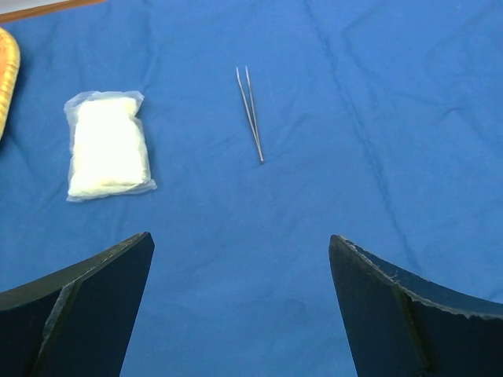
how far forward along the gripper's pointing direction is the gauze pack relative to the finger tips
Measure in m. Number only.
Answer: 0.146
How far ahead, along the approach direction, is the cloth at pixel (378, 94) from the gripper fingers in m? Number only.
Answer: 0.234
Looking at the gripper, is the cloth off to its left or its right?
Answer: right
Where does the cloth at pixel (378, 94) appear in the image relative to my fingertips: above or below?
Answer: above
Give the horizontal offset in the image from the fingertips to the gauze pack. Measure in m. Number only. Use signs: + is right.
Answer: -0.140
